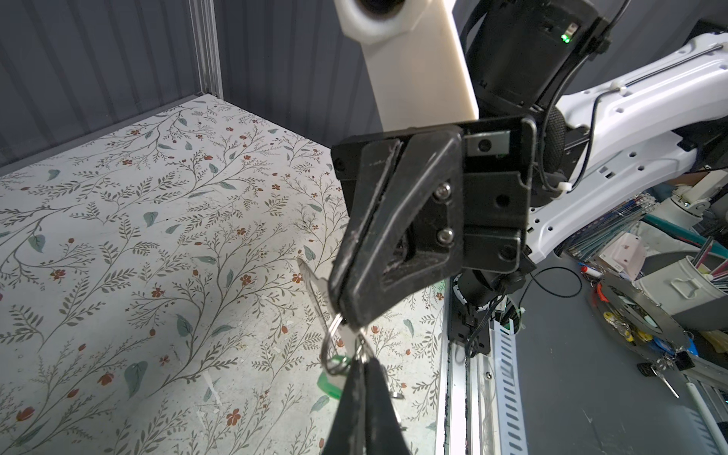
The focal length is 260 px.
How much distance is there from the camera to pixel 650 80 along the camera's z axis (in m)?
0.225

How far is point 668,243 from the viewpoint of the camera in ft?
2.651

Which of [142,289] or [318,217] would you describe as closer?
[142,289]

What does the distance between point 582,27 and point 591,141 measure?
4.14 inches

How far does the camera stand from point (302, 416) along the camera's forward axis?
11.73 inches

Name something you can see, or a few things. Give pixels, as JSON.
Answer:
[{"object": "silver split ring", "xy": [331, 349]}]

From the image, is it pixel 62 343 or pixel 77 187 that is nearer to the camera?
pixel 62 343

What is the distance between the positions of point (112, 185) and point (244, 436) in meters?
0.423

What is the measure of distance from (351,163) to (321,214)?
378 millimetres

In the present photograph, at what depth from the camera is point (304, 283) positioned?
0.405m

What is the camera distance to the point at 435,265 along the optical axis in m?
0.118

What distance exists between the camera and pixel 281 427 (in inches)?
11.25

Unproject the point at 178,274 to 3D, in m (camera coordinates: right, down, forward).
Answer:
(-0.261, 0.062, 0.361)

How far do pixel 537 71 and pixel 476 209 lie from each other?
98mm

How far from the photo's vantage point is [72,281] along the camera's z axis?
12.53 inches

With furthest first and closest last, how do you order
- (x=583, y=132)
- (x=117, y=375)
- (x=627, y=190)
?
(x=627, y=190), (x=117, y=375), (x=583, y=132)

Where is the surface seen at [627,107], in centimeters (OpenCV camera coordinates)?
(22.5, -9.6, 21.8)

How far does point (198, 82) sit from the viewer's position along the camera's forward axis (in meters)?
0.699
